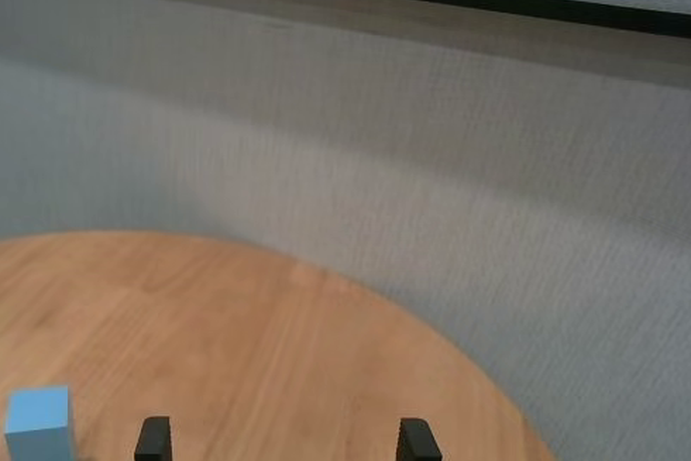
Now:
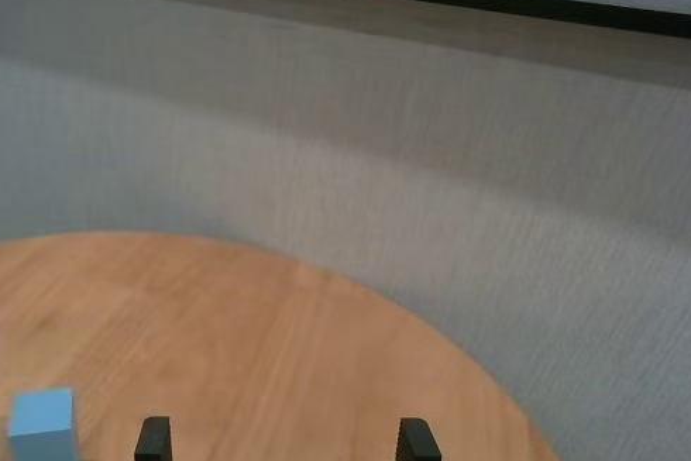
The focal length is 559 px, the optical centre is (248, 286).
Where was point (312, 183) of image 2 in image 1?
[308, 182]
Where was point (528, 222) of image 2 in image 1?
[523, 220]
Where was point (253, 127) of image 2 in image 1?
[249, 126]
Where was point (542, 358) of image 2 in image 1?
[537, 356]
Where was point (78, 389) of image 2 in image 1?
[75, 388]
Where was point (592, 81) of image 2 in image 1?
[586, 79]
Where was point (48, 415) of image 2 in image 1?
[45, 412]
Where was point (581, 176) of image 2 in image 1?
[576, 175]
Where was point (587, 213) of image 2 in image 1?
[581, 211]
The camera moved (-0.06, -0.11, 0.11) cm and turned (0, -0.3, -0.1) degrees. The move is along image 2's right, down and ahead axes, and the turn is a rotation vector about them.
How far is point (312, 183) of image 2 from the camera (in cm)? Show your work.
Match in image 1: (308, 182)
Lens distortion: small
With the camera's turn undone = (308, 182) rotated by (0, 0.3, 0.1) degrees = (311, 182)
Disparity in x = 311 - 312 = -1 px, too small to triangulate
Depth ≈ 48.8 cm
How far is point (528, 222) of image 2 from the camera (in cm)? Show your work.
Match in image 1: (523, 220)
Lens distortion: small
With the camera's turn undone = (523, 220) rotated by (0, 0.3, 0.1) degrees = (527, 220)
Disparity in y = 220 - 222 = -2 px, too small to triangulate
Depth ≈ 40.6 cm
